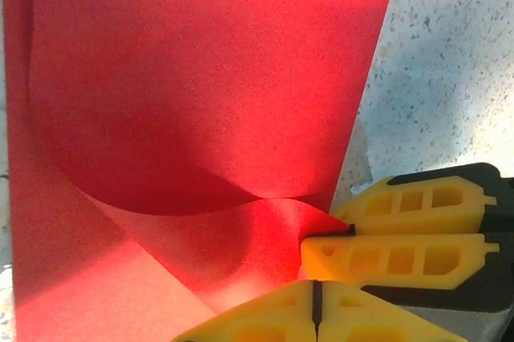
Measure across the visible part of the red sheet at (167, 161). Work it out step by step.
Actual size ≈ 9.4 cm
Edges: (10, 161), (341, 161)
Apparent size = 341 - 10 = 331 px
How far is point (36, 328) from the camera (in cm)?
9.0
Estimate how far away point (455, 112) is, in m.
0.19
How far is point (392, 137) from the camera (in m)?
0.16
